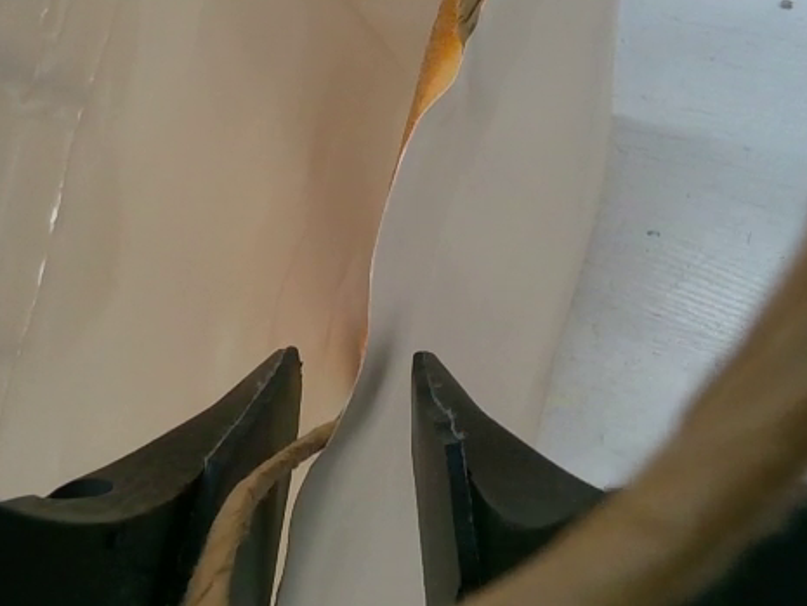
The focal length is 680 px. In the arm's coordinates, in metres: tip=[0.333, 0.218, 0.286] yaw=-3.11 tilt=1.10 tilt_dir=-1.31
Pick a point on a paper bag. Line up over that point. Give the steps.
Paper bag: pixel (139, 176)
Where the gripper would land: (565, 391)
Error right in the image ≈ -0.092 m
Error up in the image ≈ 0.065 m
Image right, in the arm's axes = (cos(yaw), sin(yaw)) = (cos(-3.11), sin(-3.11)) = (-1.000, -0.032)
Image up, in the arm's axes = (-sin(yaw), cos(yaw)) = (0.032, -1.000)
Move = error right × image right + error up × image up = -0.092 × (-1.000, -0.032) + 0.065 × (0.032, -1.000) = (0.094, -0.062) m
Target = tip + move = (0.333, 0.218) + (0.094, -0.062) = (0.427, 0.156) m
Distance to move = √(0.094² + (-0.062)²) = 0.113 m
Lined up before the move (within 0.02 m)? 0.113 ≥ 0.02, so no
